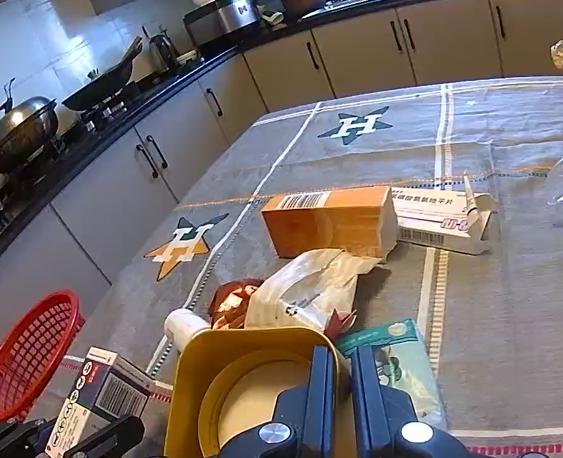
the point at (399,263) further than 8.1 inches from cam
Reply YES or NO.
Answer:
YES.
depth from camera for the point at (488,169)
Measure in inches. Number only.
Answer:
12.6
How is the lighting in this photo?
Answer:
Bright enough to see clearly
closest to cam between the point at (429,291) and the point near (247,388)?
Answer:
point near (247,388)
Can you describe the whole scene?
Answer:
A gripper with dark blue fingers reaches over a kitchen table covered with a grey cloth decorated with stars and stripes. On the table are a yellow container, an orange box, a white box, some crumpled wrappers and a red basket at the left edge. Behind the table are light cabinets with a dark countertop holding pans and appliances.
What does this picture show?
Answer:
It shows a gripper at a yellow container on a cloth-covered kitchen table, with boxes and wrappers nearby.
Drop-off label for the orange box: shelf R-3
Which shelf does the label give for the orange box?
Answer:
Shelf R-3
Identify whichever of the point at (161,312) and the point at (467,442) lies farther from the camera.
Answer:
point at (161,312)
